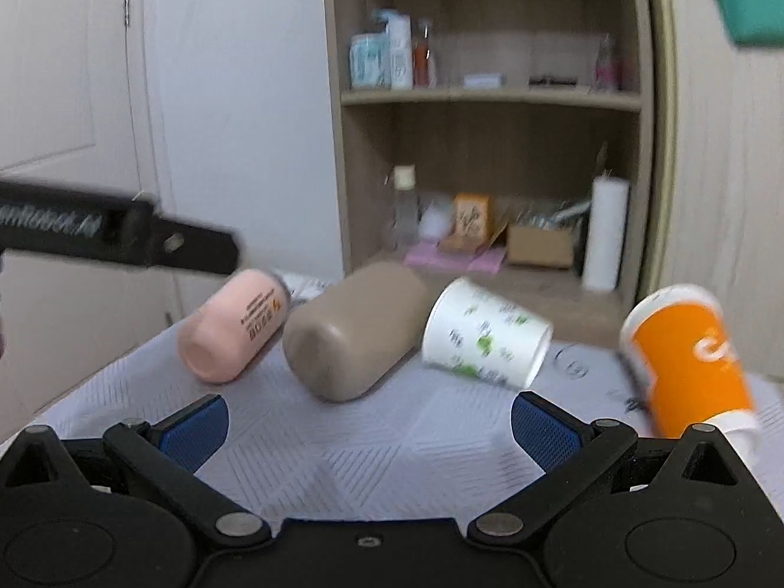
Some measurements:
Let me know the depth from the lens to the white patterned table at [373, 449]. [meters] 0.268
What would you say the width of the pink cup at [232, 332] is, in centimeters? 6.1
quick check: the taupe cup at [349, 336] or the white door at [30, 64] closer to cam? taupe cup
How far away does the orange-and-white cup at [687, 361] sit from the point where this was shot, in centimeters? 22.2
